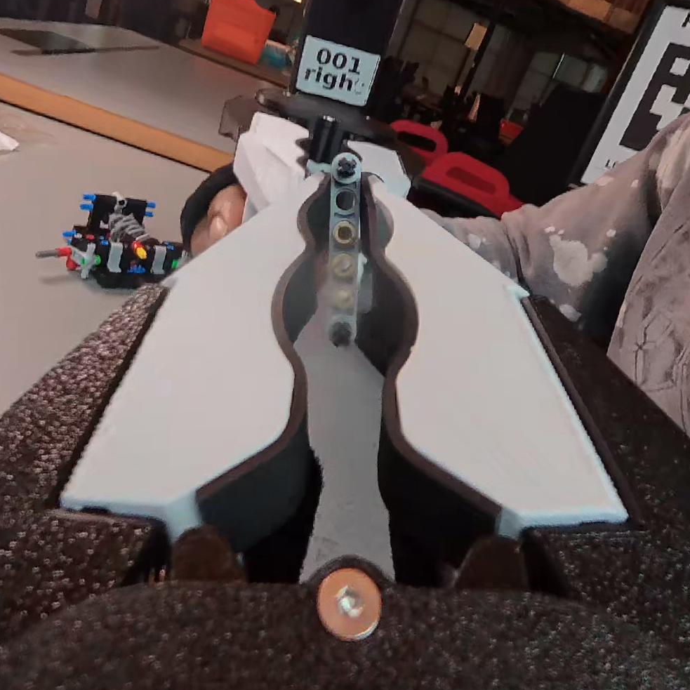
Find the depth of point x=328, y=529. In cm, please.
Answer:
28.9 cm
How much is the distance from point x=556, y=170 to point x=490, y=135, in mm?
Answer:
3618 mm
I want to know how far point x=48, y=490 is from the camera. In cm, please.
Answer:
6.9 cm
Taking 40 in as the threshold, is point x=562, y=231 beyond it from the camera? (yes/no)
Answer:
No
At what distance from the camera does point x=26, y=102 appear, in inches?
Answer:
25.6 in
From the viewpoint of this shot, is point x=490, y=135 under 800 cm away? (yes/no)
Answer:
Yes
